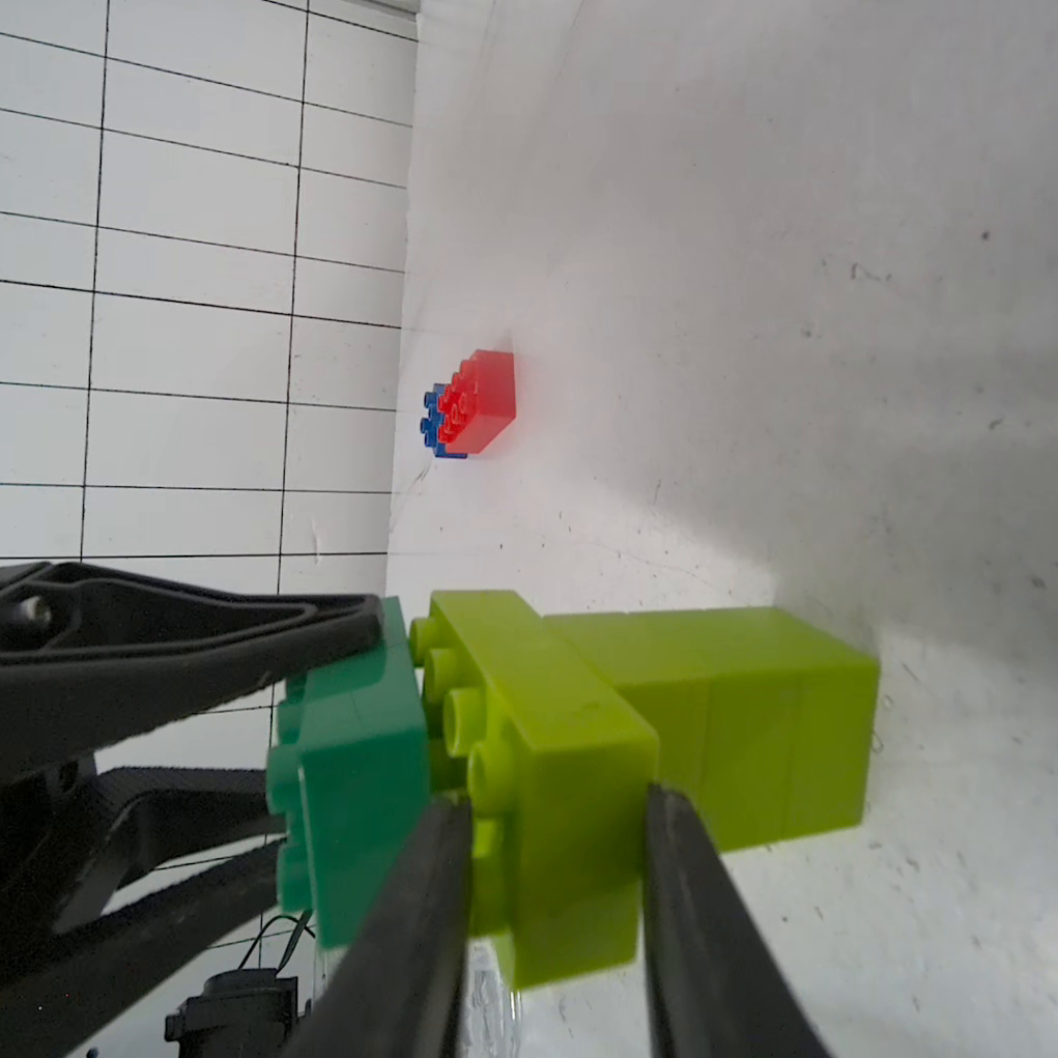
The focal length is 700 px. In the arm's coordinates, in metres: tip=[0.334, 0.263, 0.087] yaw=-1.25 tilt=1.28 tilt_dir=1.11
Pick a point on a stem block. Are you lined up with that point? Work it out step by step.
Stem block: pixel (759, 720)
Where the gripper would land if lowered vertically: (558, 834)
Error right in the image ≈ -0.012 m, ignoring height (the point only appears right of the landing spot because of the viewpoint)
Error up in the image ≈ 0.012 m
Image right, in the arm's axes = (cos(yaw), sin(yaw)) = (cos(-1.25), sin(-1.25)) = (0.315, -0.949)
Image up, in the arm's axes = (-sin(yaw), cos(yaw)) = (0.949, 0.315)
Move = error right × image right + error up × image up = -0.012 × (0.315, -0.949) + 0.012 × (0.949, 0.315) = (0.008, 0.015) m
New position = tip + move = (0.334, 0.263) + (0.008, 0.015) = (0.342, 0.278) m
Distance to move = √(0.008² + 0.015²) = 0.017 m
Lined up (within 0.02 m)? 0.017 < 0.02, so yes
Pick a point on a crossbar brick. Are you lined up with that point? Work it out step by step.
Crossbar brick: pixel (560, 783)
Where the gripper would land if lowered vertically: (558, 834)
Error right in the image ≈ 0.007 m
Error up in the image ≈ 0.007 m
Image right, in the arm's axes = (cos(yaw), sin(yaw)) = (cos(-1.25), sin(-1.25)) = (0.315, -0.949)
Image up, in the arm's axes = (-sin(yaw), cos(yaw)) = (0.949, 0.315)
Move = error right × image right + error up × image up = 0.007 × (0.315, -0.949) + 0.007 × (0.949, 0.315) = (0.009, -0.004) m
New position = tip + move = (0.334, 0.263) + (0.009, -0.004) = (0.343, 0.259) m
Distance to move = √(0.009² + (-0.004)²) = 0.010 m
Lined up (within 0.02 m)? 0.010 < 0.02, so yes
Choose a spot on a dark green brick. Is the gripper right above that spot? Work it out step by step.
Dark green brick: pixel (349, 764)
Where the gripper would land if lowered vertically: (558, 834)
Error right in the image ≈ -0.021 m
Error up in the image ≈ 0.007 m
Image right, in the arm's axes = (cos(yaw), sin(yaw)) = (cos(-1.25), sin(-1.25)) = (0.315, -0.949)
Image up, in the arm's axes = (-sin(yaw), cos(yaw)) = (0.949, 0.315)
Move = error right × image right + error up × image up = -0.021 × (0.315, -0.949) + 0.007 × (0.949, 0.315) = (0.000, 0.022) m
New position = tip + move = (0.334, 0.263) + (0.000, 0.022) = (0.334, 0.285) m
Distance to move = √(0.000² + 0.022²) = 0.022 m
Lined up (within 0.02 m)? 0.022 ≥ 0.02, so no
